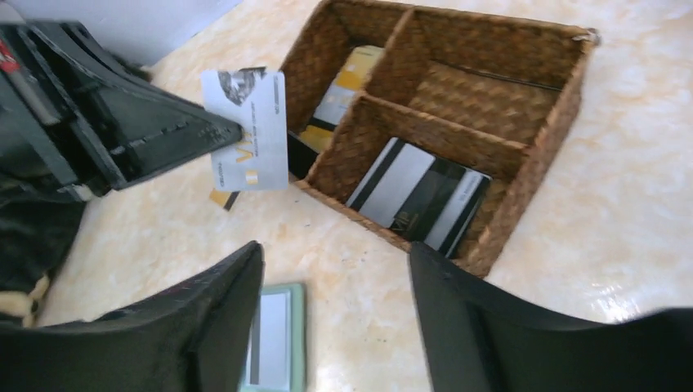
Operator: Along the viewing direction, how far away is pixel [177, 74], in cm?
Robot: about 60.3 centimeters
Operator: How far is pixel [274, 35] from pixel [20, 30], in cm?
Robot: about 37.6 centimeters
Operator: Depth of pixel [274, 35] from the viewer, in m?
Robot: about 0.513 meters
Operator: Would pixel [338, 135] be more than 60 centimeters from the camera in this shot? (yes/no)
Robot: no
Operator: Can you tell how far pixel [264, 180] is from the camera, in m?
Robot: about 0.258 meters
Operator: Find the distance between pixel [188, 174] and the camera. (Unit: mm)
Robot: about 506 millimeters
